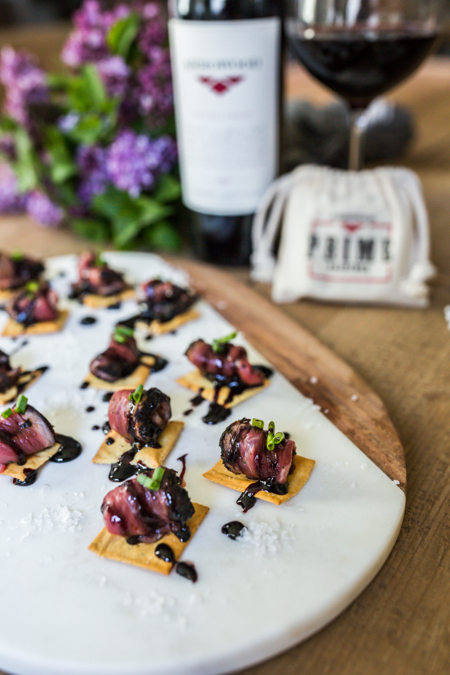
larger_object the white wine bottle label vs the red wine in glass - the white wine bottle label
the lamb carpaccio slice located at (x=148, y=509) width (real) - 40 mm
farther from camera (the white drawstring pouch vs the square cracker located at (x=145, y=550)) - the white drawstring pouch
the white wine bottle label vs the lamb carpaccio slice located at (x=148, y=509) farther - the white wine bottle label
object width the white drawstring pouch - 112 mm
